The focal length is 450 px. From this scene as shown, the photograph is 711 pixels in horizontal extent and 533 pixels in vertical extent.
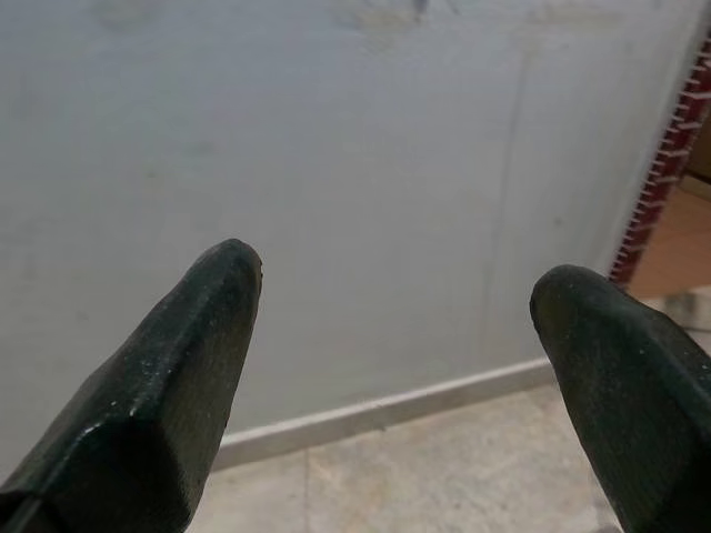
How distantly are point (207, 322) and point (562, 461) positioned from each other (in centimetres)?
104.4

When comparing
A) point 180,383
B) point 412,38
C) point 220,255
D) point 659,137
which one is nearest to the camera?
point 180,383

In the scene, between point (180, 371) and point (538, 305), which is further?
point (538, 305)

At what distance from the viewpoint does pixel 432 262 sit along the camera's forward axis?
803mm

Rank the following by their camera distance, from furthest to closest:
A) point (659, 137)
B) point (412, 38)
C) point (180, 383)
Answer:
point (659, 137)
point (412, 38)
point (180, 383)

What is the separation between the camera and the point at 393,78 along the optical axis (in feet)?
1.999

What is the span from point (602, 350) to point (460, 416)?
1.009m

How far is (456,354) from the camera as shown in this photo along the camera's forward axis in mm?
943

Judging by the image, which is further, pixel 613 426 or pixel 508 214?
pixel 508 214

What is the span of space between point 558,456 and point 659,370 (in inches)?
40.17

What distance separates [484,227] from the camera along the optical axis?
79.7 cm

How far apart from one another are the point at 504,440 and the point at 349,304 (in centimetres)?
48.0

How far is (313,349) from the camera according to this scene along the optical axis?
0.829 metres

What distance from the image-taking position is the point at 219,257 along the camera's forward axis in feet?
0.295

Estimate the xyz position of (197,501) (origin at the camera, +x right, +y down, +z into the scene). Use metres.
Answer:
(-0.025, 0.039, 0.072)

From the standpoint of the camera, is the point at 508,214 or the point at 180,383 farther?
the point at 508,214

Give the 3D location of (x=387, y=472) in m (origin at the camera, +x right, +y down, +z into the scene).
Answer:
(0.070, 0.430, 0.906)

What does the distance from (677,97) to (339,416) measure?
2.818 feet

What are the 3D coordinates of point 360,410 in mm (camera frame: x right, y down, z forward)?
(16, 314, 940)

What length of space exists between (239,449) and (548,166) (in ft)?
2.615

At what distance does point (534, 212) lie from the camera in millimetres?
812

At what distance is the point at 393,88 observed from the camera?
616mm

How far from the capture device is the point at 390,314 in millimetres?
835
